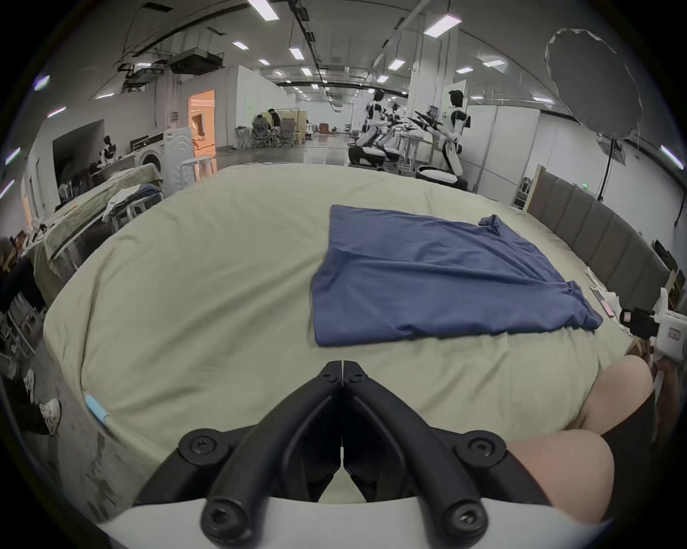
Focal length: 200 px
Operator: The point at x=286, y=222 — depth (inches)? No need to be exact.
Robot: 15 inches
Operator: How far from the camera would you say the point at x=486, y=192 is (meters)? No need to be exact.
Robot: 2.74 meters
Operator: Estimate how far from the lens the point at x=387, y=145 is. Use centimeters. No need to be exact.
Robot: 464 centimeters
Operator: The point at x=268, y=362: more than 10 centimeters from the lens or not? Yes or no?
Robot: yes
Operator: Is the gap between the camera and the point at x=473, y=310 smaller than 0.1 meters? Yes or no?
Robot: no
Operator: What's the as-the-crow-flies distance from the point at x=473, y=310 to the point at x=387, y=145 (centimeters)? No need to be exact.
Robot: 572 centimeters
